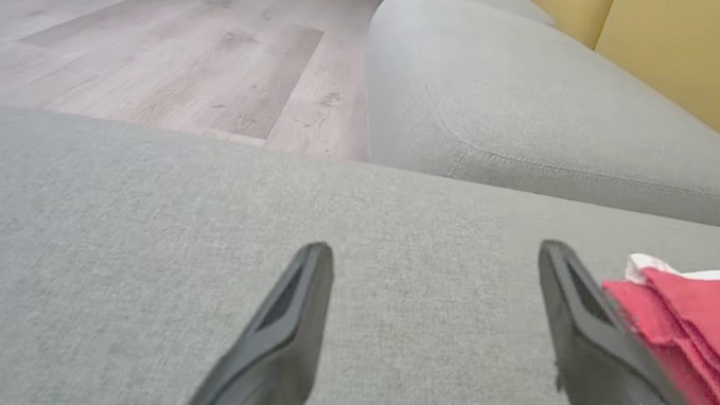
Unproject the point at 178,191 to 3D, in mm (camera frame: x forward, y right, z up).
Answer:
(305, -100, 6)

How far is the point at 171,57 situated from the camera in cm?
161.7

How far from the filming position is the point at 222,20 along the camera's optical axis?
2.10 m

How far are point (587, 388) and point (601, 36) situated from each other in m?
1.69

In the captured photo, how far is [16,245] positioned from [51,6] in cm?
190.2

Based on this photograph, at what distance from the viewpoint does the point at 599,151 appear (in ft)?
1.96

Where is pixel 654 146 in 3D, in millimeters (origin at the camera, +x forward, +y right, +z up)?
(628, 382, 73)

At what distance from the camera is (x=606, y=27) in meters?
1.50

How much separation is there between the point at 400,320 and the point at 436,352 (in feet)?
0.07

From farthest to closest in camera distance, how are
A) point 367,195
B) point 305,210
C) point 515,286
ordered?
point 367,195 → point 305,210 → point 515,286

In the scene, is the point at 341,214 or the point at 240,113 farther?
the point at 240,113

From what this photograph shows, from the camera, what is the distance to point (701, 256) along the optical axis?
1.111 ft

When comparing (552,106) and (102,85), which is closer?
(552,106)

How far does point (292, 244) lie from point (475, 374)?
4.49 inches

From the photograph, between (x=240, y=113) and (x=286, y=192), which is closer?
(x=286, y=192)

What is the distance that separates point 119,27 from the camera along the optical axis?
1.78 m

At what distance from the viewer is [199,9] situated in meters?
2.20

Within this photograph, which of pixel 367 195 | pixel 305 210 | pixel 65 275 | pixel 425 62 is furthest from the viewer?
pixel 425 62

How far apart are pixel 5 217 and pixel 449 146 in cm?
43.6

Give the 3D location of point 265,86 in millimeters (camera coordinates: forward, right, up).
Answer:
(1567, -270, 338)

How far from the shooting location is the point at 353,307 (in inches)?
9.19

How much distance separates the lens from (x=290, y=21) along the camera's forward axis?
2309mm

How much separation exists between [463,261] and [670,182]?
453 mm
